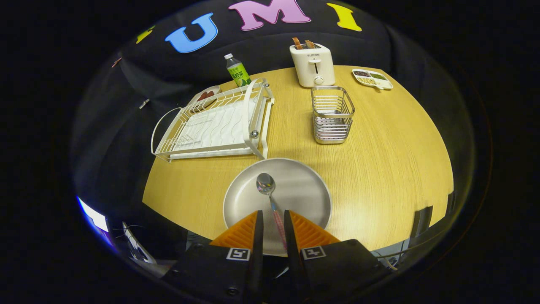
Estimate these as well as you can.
**How far from the camera would you say the pink-handled metal spoon at (x=268, y=190) is, in mm?**
256 mm

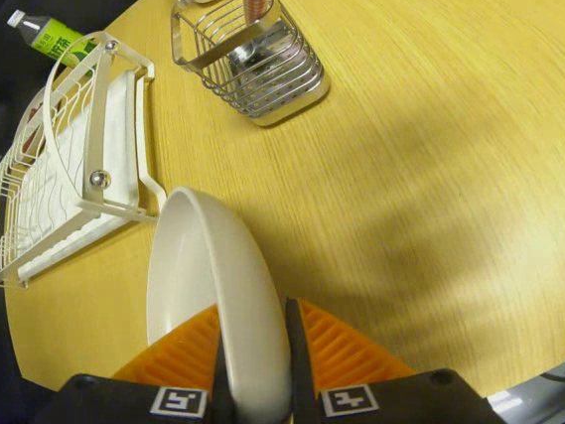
**How far from the camera would you say the basket at (x=249, y=65) is, in mm?**
178 mm

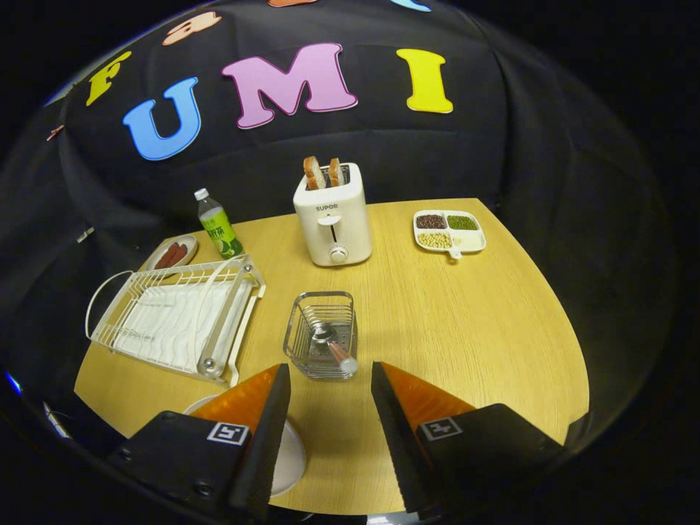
**How far from the camera would you say the white dish rack at (x=179, y=317) is, in mm?**
395 mm

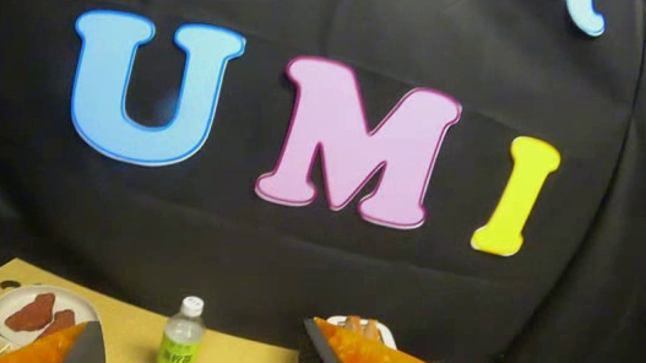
**How far from the camera would you say the small bottle at (x=178, y=345) is, in mm?**
490 mm

